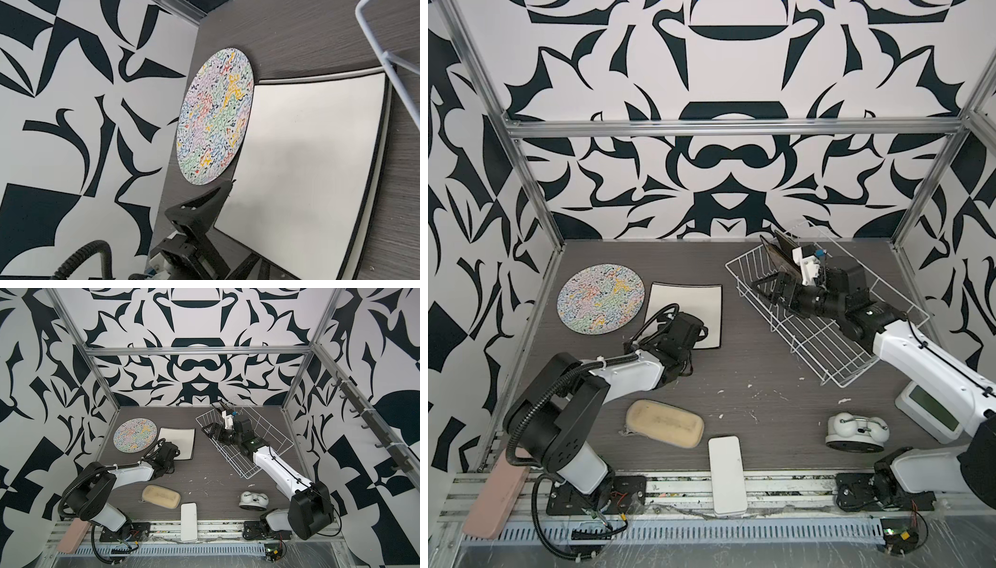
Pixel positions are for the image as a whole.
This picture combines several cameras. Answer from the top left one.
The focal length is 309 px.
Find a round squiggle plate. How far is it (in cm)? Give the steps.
Location: (217, 118)
Opposite edges: (196, 185), (232, 48)
Span in the image = √((232 − 196)² + (185 − 48)²) = 142 px
Physical span ≈ 25.5 cm
Distance = focal length × physical span ÷ span in the image = 309 × 25.5 ÷ 142 = 55.5 cm
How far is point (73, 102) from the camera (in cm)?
65.8
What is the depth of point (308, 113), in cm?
38.0
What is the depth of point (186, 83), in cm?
75.1
